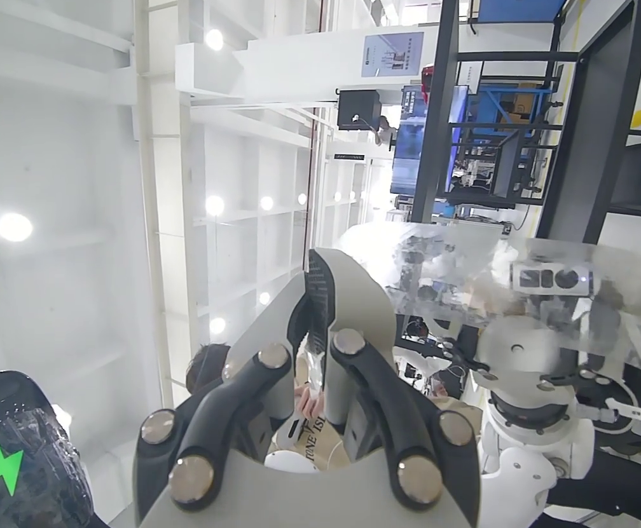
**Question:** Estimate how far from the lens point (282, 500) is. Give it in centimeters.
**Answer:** It's 6.0cm away.

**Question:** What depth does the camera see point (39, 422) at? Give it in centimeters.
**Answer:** About 33.4cm from the camera.

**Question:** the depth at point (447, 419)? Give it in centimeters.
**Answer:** 7.3cm.

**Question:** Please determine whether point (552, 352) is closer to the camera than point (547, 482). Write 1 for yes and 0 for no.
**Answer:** 1

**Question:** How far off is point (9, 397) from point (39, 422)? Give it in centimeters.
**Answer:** I'd say 4.5cm.

